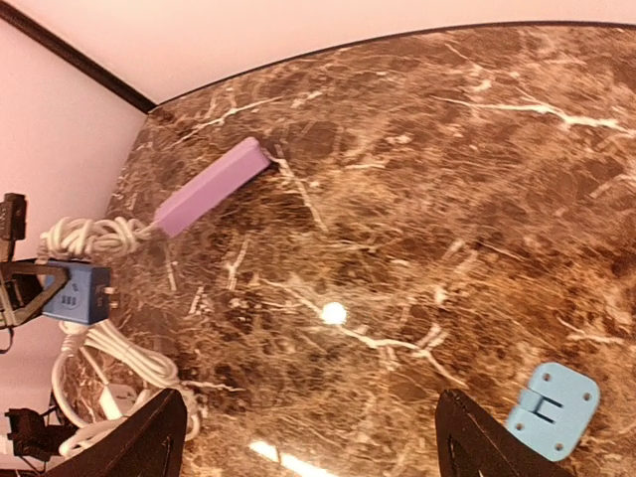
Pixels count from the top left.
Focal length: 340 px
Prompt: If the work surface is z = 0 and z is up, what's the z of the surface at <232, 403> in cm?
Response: 0.0 centimetres

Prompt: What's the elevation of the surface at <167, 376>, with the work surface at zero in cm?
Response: 2.7 centimetres

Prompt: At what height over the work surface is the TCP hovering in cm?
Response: 18.8 centimetres

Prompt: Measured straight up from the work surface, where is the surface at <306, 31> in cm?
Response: 2.5 centimetres

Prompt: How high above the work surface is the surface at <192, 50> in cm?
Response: 7.3 centimetres

